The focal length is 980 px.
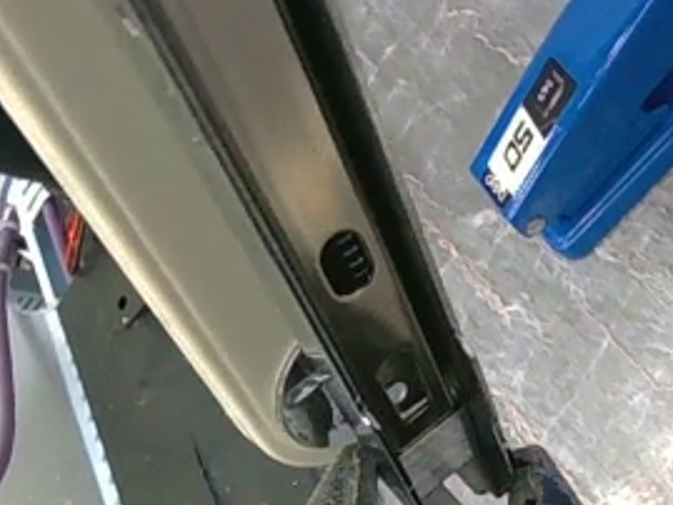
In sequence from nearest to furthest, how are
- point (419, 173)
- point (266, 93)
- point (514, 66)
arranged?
point (266, 93), point (514, 66), point (419, 173)

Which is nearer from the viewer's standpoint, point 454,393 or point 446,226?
point 454,393

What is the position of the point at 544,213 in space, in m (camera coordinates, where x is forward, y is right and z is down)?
(0.262, 0.056, -0.010)

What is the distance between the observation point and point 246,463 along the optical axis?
36.1 cm

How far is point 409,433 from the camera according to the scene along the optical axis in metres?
0.120

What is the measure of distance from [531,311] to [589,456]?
47 mm

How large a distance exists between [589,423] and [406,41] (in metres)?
0.151

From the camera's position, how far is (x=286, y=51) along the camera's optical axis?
0.301 feet

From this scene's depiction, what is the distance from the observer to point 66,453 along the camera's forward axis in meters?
0.450

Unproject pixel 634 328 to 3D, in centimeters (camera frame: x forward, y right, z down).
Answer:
(26.1, 8.2, 2.1)

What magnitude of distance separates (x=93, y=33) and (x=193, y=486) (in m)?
0.300

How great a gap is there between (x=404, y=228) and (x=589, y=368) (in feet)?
0.587

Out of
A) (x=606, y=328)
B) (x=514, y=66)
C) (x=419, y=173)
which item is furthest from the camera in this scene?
(x=419, y=173)

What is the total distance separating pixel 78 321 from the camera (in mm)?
458

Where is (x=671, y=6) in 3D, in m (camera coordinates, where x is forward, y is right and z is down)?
(0.224, 0.077, -0.057)

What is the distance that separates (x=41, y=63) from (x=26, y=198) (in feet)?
1.438

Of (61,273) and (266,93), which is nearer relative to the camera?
(266,93)

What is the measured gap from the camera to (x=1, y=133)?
41.5cm

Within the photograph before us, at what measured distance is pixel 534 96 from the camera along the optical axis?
25.0cm

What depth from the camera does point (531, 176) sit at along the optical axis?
0.824ft

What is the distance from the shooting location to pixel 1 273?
0.514m
